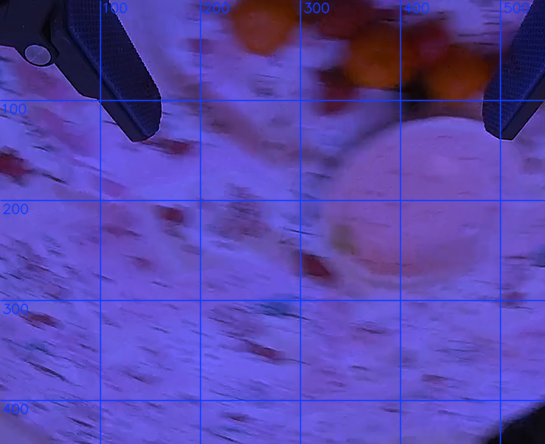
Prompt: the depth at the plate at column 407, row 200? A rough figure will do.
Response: About 34 cm from the camera.

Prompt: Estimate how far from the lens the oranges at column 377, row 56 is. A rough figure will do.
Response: That's 21 cm.

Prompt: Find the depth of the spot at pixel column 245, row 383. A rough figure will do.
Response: About 51 cm from the camera.

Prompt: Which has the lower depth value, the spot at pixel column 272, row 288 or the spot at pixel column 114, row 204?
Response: Should be the spot at pixel column 114, row 204.

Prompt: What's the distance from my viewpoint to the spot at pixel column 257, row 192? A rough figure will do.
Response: Roughly 32 cm from the viewpoint.

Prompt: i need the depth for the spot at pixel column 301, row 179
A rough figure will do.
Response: That's 30 cm.

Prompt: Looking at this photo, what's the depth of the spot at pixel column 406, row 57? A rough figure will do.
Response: Around 22 cm.

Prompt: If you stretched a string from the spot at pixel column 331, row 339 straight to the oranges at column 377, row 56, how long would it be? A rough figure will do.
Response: About 34 cm, straight-line.

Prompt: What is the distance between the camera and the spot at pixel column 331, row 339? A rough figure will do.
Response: 45 cm, roughly.

